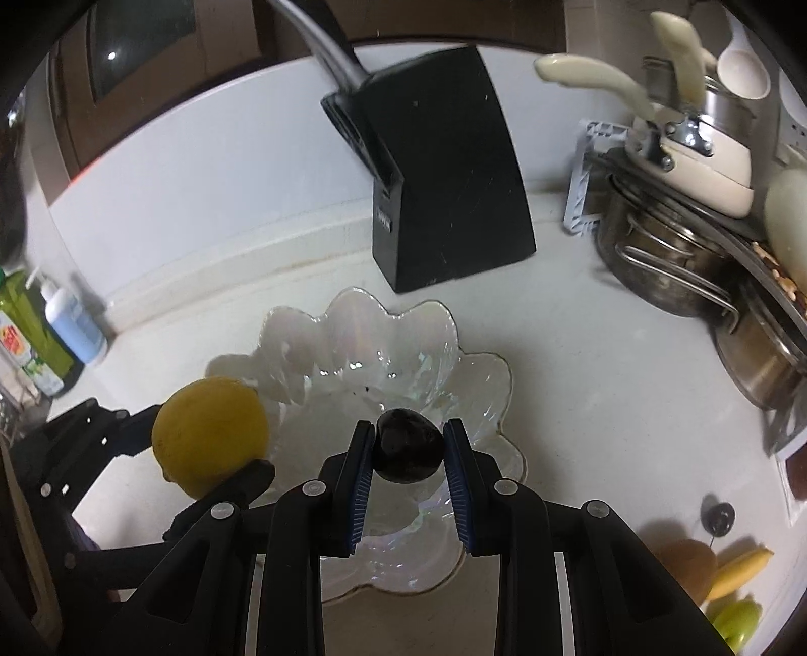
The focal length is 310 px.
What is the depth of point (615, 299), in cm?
28.2
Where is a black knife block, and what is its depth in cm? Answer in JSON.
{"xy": [427, 126], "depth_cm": 18.9}
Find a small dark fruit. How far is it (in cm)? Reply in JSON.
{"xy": [407, 449], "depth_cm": 10.7}
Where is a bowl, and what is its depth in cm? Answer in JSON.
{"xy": [321, 374], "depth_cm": 22.4}
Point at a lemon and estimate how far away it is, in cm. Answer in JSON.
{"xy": [211, 427], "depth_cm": 10.4}
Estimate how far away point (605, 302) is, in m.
0.281
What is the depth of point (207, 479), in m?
0.099
